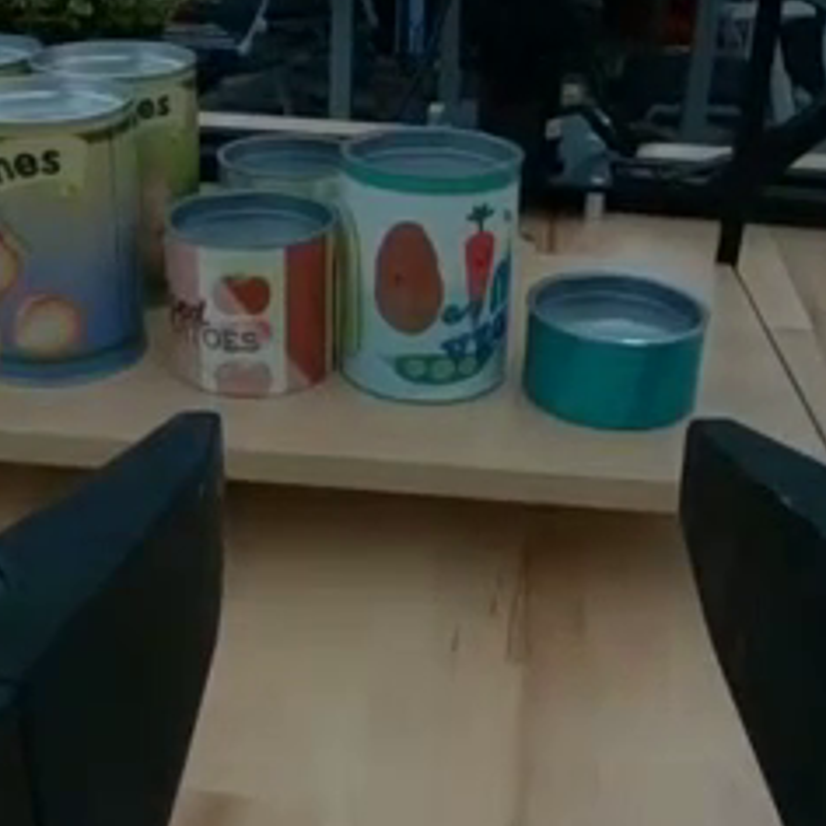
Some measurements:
Query: Suppose the fingers open to 4 centimeters. Is the low teal can at [621, 327] too wide to slip between them? (yes/no)
Result: yes
Query: Considering only the vertical axis of the image, is the low teal can at [621, 327] down or up from the green-labelled can at [145, 68]?
Result: down
Query: Going by the photo, to move the green-labelled can at [145, 68] to where the low teal can at [621, 327] is, would you go right or left?
Result: right
